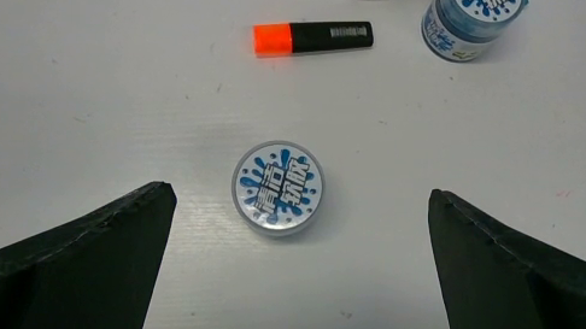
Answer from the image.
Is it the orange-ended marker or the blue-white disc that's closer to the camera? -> blue-white disc
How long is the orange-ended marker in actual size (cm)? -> 10.4
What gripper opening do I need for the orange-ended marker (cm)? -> 2.6
